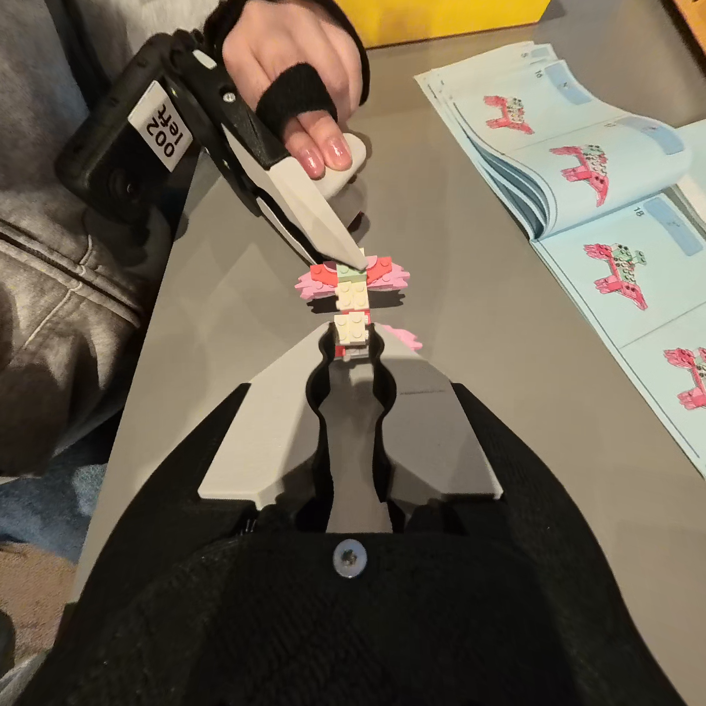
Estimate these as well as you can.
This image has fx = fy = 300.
[request] Which is the far one, the open pale-blue instruction booklet at (596, 229) or the studded plastic lego model at (353, 302)? Tell me briefly.
[reply] The open pale-blue instruction booklet is more distant.
[request] Work out how far the smooth grey table at (458, 305) is from the camera's viewpoint. Answer in metres. Tell me briefly.
[reply] The smooth grey table at (458, 305) sits about 0.220 m away.
[request] In this picture, how far from the camera is pixel (325, 496) in metres? Tell me briefly.
[reply] The camera is 0.186 m from pixel (325, 496).
[request] Need to know the nearer one: pixel (471, 366) or pixel (234, 122). Tell me briefly.
[reply] Pretty sure it's pixel (234, 122).
[request] If you measured straight from the studded plastic lego model at (353, 302) to pixel (471, 366) with a ruler, what would you get in metres? Tell me briefly.
[reply] 0.102 m or so.
[request] Which has the lower depth value, pixel (221, 218) or pixel (592, 81)? Tell me briefly.
[reply] Should be pixel (221, 218).
